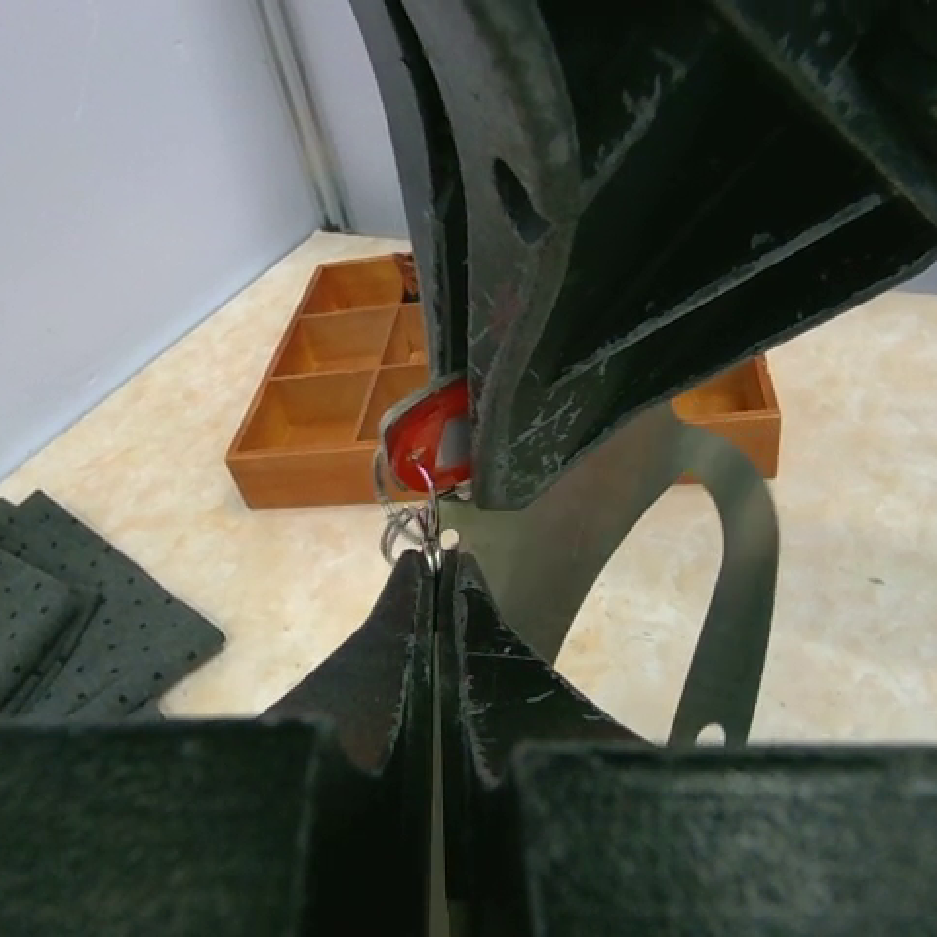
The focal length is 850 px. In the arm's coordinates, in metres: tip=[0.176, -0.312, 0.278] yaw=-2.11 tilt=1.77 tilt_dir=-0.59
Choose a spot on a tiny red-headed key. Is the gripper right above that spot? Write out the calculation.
Tiny red-headed key: pixel (428, 434)
Where the gripper would land: below the image
Error right in the image ≈ 0.005 m
Error up in the image ≈ -0.001 m
Image right, in the arm's axes = (cos(yaw), sin(yaw)) = (cos(-2.11), sin(-2.11)) = (-0.513, -0.858)
Image up, in the arm's axes = (-sin(yaw), cos(yaw)) = (0.858, -0.513)
Move = error right × image right + error up × image up = 0.005 × (-0.513, -0.858) + (-0.001) × (0.858, -0.513) = (-0.003, -0.004) m
New position = tip + move = (0.176, -0.312) + (-0.003, -0.004) = (0.173, -0.316) m
Distance to move = √((-0.003)² + (-0.004)²) = 0.005 m
Lined up (within 0.02 m)? 0.005 < 0.02, so yes
